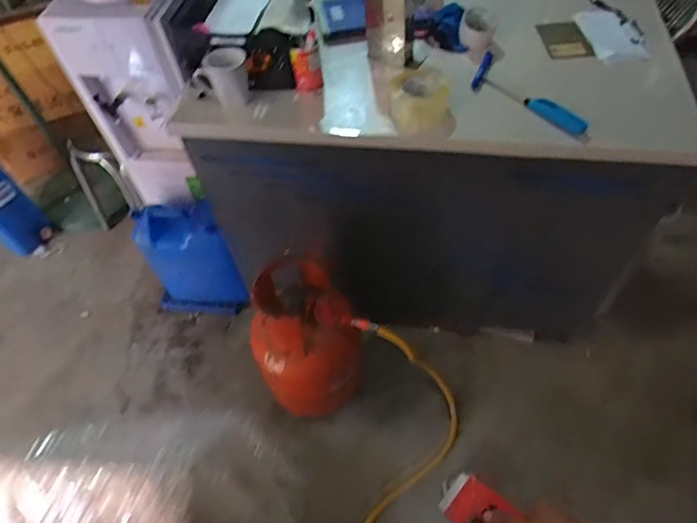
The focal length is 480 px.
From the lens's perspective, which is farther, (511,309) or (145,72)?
(511,309)

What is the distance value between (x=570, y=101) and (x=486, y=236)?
444 millimetres

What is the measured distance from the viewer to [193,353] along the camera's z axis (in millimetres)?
1745

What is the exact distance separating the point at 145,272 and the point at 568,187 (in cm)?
161.0

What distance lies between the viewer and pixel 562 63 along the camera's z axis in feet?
3.853

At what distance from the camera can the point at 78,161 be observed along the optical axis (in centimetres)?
183.7

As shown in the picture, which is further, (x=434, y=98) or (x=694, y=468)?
(x=694, y=468)

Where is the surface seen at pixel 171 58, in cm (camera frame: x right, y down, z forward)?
(-44.7, -51.4, 121.5)

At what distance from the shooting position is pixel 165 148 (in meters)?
1.490

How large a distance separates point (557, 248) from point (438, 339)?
0.491 metres

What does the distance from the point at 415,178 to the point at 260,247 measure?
0.532 metres

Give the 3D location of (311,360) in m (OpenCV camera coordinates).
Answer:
(-0.094, 0.253, 1.221)

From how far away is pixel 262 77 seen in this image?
45.35 inches

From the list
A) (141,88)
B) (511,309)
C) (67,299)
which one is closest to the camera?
(141,88)

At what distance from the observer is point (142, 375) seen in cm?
179.8

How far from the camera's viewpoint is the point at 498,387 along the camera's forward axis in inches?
60.47

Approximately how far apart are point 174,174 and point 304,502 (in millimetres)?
1081

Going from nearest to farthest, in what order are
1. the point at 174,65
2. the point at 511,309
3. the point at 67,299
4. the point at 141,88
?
the point at 174,65
the point at 141,88
the point at 511,309
the point at 67,299

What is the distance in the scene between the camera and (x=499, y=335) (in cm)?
157.1

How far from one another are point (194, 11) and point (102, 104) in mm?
419

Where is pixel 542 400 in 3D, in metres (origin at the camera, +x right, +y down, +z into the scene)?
(0.624, 0.447, 1.512)

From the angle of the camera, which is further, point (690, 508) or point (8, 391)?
point (8, 391)

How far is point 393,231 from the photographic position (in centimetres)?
145.4
